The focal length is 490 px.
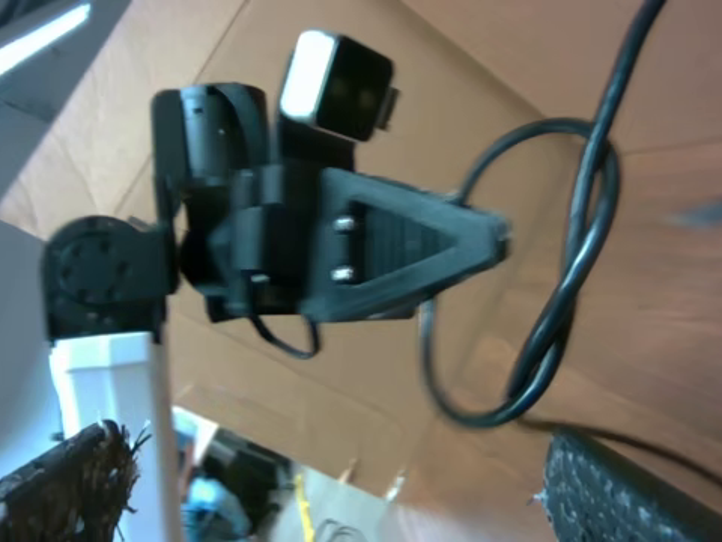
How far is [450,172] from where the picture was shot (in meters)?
0.910

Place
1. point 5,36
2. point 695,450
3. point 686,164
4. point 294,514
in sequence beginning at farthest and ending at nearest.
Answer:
1. point 294,514
2. point 5,36
3. point 686,164
4. point 695,450

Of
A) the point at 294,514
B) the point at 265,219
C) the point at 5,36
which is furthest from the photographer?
the point at 294,514

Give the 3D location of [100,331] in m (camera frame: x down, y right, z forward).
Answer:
(0.032, -0.137, 0.251)

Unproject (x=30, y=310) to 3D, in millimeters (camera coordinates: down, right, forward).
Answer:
(258, -2130, 3053)

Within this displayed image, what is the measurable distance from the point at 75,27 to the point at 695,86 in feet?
11.605

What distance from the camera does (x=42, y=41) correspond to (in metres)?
2.828

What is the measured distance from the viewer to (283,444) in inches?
34.24

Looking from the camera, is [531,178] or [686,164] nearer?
[686,164]

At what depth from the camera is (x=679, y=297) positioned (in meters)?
0.611

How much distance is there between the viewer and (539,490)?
2.135 feet

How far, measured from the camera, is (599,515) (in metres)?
0.080

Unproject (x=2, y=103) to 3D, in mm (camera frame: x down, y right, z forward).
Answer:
(-1048, -2242, 2940)

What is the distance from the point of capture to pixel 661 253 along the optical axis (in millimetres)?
669

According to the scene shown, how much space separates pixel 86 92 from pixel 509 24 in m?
0.647

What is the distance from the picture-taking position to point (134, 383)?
258mm

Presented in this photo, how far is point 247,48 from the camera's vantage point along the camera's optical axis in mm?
806

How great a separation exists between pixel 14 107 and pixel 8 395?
183.6 cm

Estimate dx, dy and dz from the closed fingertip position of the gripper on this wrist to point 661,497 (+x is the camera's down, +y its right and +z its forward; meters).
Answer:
(-0.004, 0.044, -0.028)

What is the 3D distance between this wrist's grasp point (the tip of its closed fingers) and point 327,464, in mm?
869

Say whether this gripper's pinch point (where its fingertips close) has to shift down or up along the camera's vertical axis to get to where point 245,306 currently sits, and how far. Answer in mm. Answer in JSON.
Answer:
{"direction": "up", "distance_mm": 19}

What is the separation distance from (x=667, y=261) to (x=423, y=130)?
44.6cm

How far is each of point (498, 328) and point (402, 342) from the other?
18.0 cm

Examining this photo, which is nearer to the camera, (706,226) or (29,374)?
(706,226)

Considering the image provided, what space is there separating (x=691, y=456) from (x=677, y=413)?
50 mm

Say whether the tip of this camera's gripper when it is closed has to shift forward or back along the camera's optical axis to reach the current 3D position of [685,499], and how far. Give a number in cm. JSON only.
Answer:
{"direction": "back", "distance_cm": 2.7}

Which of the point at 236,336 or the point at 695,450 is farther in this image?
the point at 236,336
